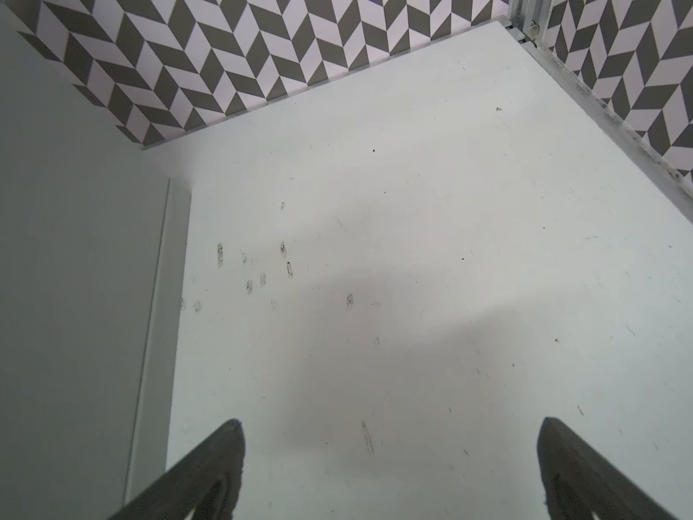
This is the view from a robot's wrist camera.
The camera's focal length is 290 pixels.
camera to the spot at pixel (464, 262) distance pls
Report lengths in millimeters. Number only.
180

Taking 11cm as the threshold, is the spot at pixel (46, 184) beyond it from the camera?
Yes.

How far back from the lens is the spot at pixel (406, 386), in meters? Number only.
0.153

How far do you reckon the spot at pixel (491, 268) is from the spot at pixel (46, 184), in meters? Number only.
0.254

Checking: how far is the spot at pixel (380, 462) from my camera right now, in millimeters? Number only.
140

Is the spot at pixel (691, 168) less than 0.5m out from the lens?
Yes.

